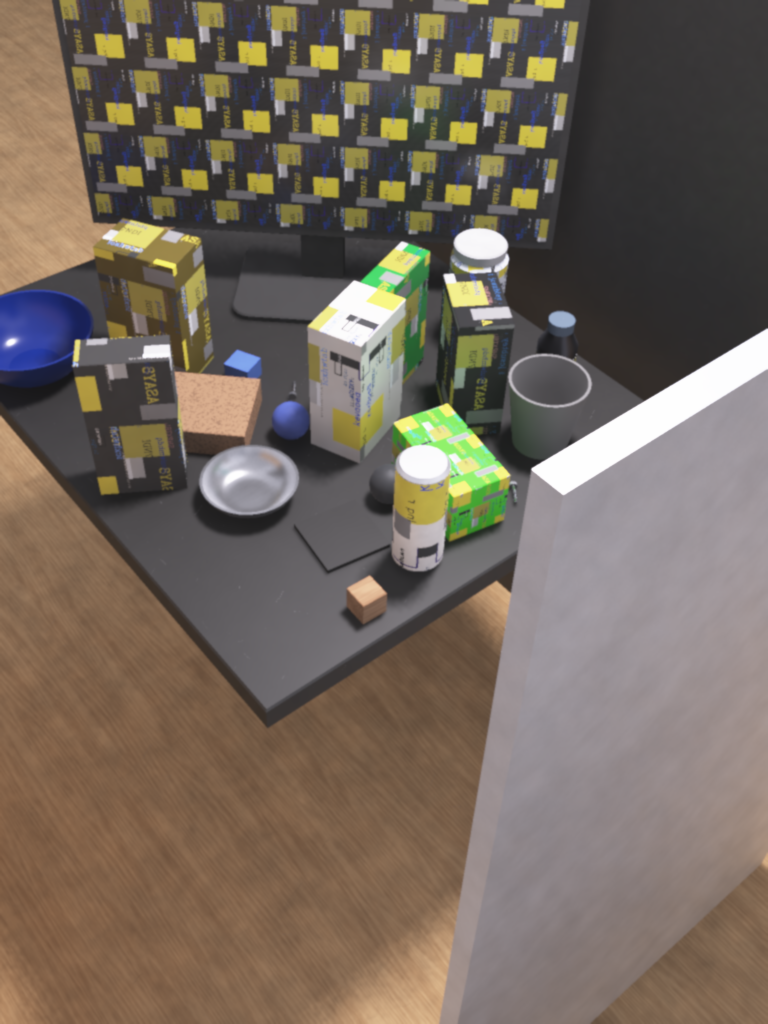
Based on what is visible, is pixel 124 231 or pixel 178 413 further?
pixel 124 231

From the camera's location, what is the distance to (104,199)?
141.1 centimetres

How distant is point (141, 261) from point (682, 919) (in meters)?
1.045

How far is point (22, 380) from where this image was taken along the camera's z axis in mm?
1283

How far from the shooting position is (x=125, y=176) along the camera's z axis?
1.386 m

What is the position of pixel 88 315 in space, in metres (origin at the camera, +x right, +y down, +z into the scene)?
(-0.353, -0.235, 1.344)

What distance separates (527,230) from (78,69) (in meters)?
0.564

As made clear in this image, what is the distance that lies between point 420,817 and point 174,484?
0.697 meters

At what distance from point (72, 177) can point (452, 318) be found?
76.85 inches

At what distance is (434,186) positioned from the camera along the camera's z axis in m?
1.368

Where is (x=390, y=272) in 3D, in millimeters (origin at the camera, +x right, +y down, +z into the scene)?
(7, -264, 1239)

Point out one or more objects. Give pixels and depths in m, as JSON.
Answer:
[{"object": "box", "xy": [132, 413], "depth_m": 1.139}]

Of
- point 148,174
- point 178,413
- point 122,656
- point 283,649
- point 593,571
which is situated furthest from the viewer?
point 122,656

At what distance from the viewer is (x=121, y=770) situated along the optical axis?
1683 millimetres

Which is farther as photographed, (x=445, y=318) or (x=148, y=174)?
(x=148, y=174)

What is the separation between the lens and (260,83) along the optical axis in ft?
4.225

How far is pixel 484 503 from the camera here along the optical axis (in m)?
1.165

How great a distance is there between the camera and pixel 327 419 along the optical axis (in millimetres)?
1237
